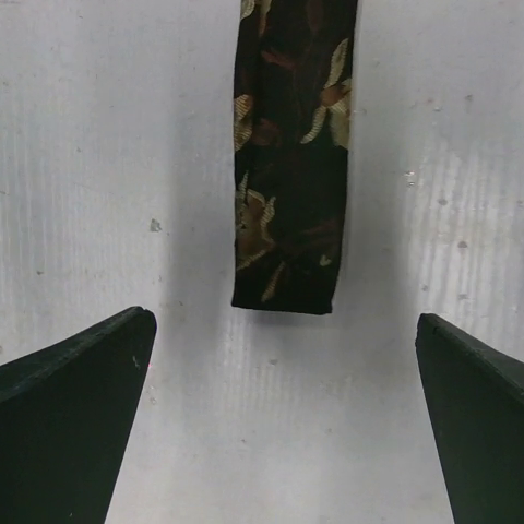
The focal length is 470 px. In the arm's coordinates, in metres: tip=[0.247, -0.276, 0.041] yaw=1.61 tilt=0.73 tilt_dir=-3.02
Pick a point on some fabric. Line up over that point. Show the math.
Fabric: pixel (293, 70)
Where the gripper would land: (286, 311)
Error right in the picture ≈ 0.002 m
Error up in the picture ≈ 0.079 m
Picture right, in the arm's axes = (cos(yaw), sin(yaw)) = (cos(1.61), sin(1.61)) = (-0.039, 0.999)
Picture up, in the arm's axes = (-sin(yaw), cos(yaw)) = (-0.999, -0.039)
Move = error right · picture right + error up · picture up = 0.002 · (-0.039, 0.999) + 0.079 · (-0.999, -0.039) = (-0.079, -0.001) m
Target = tip + move = (0.247, -0.276) + (-0.079, -0.001) = (0.168, -0.277) m
Distance to move = √((-0.079)² + (-0.001)²) = 0.079 m
Already lined up (within 0.02 m)? 0.079 ≥ 0.02, so no
